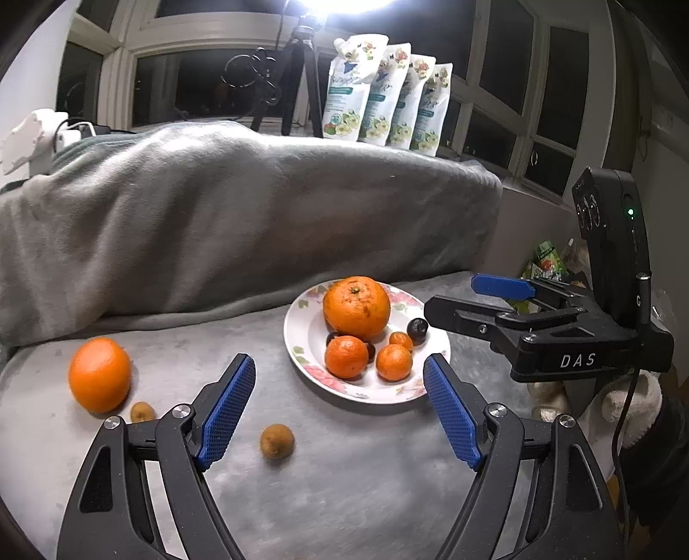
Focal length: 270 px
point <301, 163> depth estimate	0.242 meters
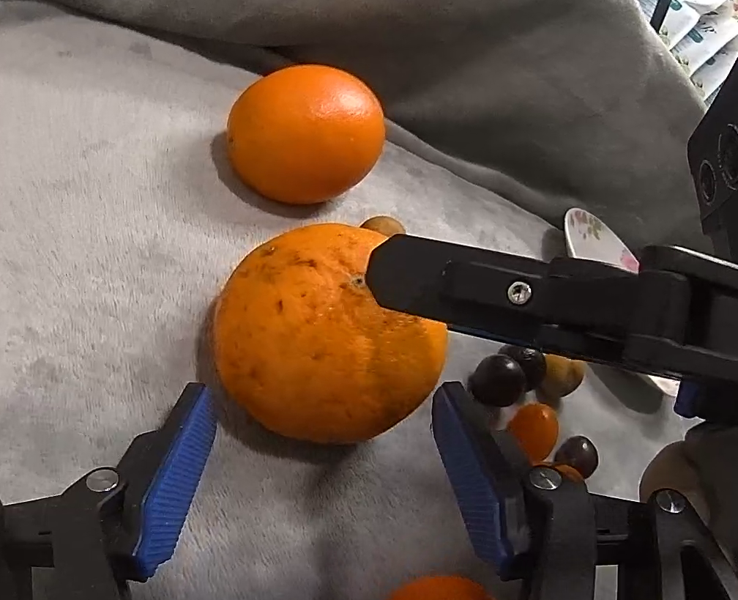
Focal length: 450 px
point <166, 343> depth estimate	0.131 meters
